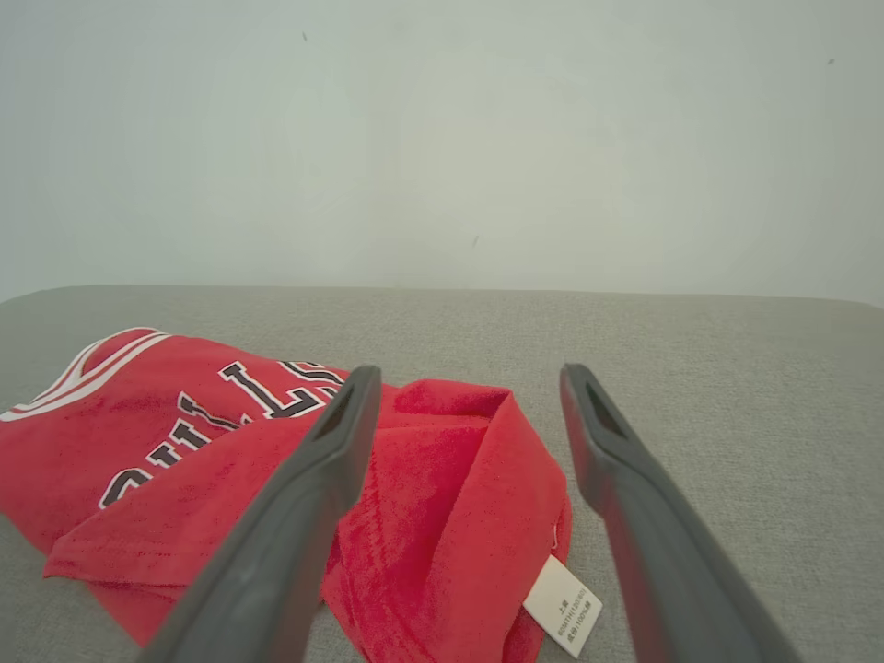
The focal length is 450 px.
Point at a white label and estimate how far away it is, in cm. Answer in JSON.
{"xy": [561, 606], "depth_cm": 19.1}
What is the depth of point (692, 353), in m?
0.344
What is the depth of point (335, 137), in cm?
55.5
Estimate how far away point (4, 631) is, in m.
0.196
